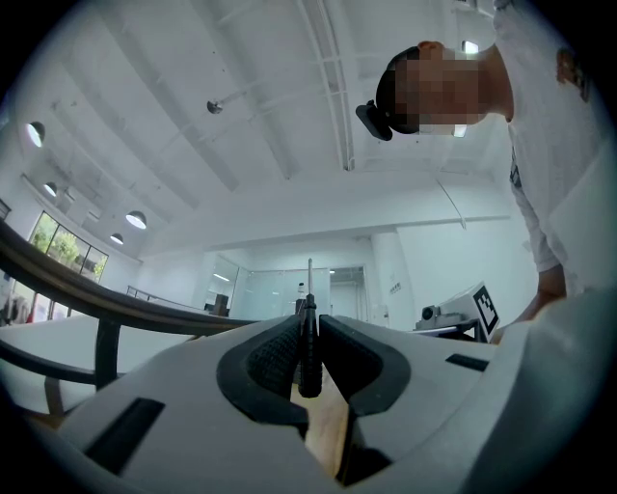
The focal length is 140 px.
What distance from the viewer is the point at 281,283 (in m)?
4.03

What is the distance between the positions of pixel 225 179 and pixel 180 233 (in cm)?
215.2

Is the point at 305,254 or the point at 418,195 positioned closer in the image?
the point at 418,195

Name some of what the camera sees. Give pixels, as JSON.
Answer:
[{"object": "screwdriver", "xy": [308, 341]}]

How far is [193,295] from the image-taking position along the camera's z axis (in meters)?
2.63

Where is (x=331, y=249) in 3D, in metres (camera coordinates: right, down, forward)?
(0.633, 0.094, 4.175)

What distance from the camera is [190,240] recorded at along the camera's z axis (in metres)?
3.17

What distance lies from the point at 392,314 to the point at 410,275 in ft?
3.64

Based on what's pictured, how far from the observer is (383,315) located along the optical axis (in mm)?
2666

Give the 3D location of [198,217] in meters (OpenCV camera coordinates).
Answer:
(-3.107, -0.801, 3.459)

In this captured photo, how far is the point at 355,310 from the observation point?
408.8cm

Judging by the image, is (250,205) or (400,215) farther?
(250,205)

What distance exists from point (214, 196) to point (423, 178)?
16.172ft

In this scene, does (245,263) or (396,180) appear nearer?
(396,180)

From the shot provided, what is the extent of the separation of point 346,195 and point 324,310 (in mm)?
2892

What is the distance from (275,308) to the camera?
374.4 cm

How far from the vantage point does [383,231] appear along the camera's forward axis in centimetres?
206.3

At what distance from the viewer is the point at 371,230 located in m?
2.07
